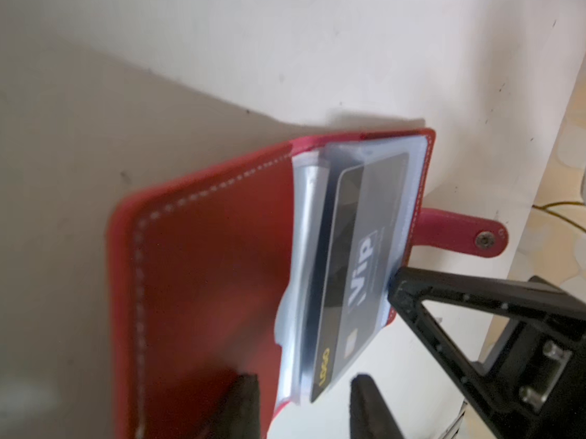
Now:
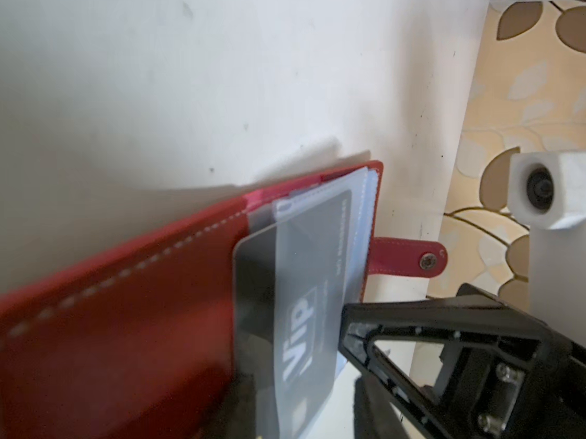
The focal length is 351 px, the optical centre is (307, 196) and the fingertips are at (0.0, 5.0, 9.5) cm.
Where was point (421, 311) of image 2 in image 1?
[472, 282]
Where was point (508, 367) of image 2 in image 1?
[555, 344]
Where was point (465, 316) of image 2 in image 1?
[517, 292]
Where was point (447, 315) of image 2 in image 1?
[498, 289]
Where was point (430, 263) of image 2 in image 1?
[487, 242]
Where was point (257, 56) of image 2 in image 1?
[291, 15]
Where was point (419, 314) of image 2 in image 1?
[470, 284]
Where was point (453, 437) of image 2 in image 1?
[491, 400]
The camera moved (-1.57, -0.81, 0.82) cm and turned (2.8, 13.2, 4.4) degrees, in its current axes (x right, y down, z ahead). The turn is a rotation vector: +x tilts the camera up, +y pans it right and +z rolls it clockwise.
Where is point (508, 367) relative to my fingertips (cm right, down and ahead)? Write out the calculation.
Match in image 1: (555, 344)
Lens distortion: small
Corrected for the turn = (555, 344) rotated by (-2.8, -13.2, -4.4) degrees = (462, 330)
Parallax in x = 462 - 508 = -46 px
Pixels from centre = 462 - 307 = 155 px
Depth = (focal length * move right - pixels from centre * move ahead) / parallax = (351 * (-1.57) - 155 * 0.82) / (-46) = (-551.07 - 127.1) / (-46) = -678.17 / (-46) = 14.7 cm
Right of the camera: about 8.4 cm
Down from the camera: about 6.7 cm
From the fingertips = (right, down, depth) - fingertips = (8.4, 6.7, 14.7) - (0.0, 5.0, 9.5) = (8.4, 1.7, 5.2) cm
Between the fingers? no
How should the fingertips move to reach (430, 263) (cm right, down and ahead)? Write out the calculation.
Match in image 1: (487, 242)
Lens distortion: small
Corrected for the turn = (487, 242) rotated by (-2.8, -13.2, -4.4) degrees = (398, 245)
Parallax in x = 398 - 430 = -32 px
Pixels from centre = 398 - 307 = 91 px
Depth = (focal length * move right - pixels from centre * move ahead) / parallax = (351 * (-1.57) - 91 * 0.82) / (-32) = (-551.07 - 74.62) / (-32) = -625.69 / (-32) = 19.6 cm
Right of the camera: about 6.9 cm
Down from the camera: about 3.5 cm
From the fingertips = (right, down, depth) - fingertips = (6.9, 3.5, 19.6) - (0.0, 5.0, 9.5) = (6.9, -1.5, 10.1) cm
Between the fingers? no
